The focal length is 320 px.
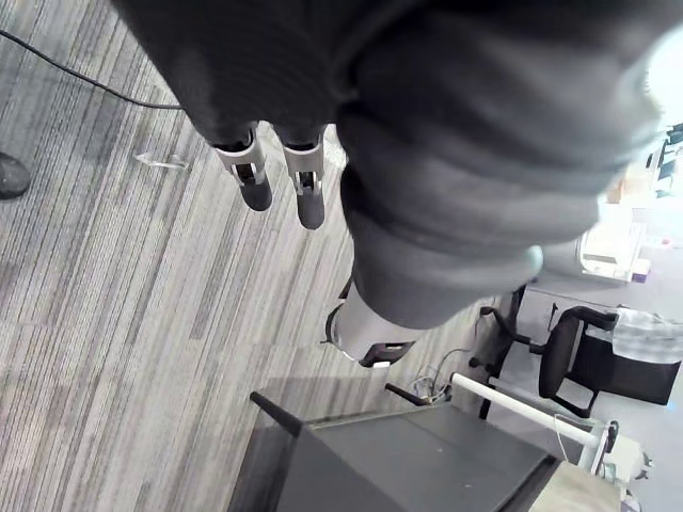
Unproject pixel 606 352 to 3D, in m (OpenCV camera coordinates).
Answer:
(1.359, 0.456, 1.694)

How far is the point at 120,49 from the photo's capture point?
49.5 cm

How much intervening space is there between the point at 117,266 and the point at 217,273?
182 millimetres

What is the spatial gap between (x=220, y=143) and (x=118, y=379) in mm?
687

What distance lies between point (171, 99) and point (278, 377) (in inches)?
27.46

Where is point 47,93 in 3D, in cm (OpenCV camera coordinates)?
(-43.3, -24.8, 45.3)

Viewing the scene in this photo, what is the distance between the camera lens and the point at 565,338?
1.657 meters

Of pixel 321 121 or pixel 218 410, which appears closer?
pixel 321 121

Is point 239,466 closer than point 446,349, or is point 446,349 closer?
point 239,466

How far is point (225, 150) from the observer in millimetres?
138

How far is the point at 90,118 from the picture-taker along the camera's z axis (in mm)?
493

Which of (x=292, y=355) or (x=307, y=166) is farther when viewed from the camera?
(x=292, y=355)

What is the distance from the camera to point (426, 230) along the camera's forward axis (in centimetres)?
6.8

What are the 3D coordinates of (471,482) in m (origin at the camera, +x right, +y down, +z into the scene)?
(0.242, 0.431, 0.639)

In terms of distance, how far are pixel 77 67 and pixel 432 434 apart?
0.993m

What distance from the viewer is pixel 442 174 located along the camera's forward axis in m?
0.058

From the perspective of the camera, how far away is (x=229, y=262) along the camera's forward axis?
2.363ft

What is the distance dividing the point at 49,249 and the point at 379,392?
1.126 m

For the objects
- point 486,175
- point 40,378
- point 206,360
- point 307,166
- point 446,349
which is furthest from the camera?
point 446,349

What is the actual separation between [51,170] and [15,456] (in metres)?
0.488

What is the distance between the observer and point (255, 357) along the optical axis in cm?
83.0

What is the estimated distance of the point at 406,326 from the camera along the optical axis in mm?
104

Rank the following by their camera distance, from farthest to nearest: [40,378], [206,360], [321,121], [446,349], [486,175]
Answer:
[446,349]
[206,360]
[40,378]
[321,121]
[486,175]
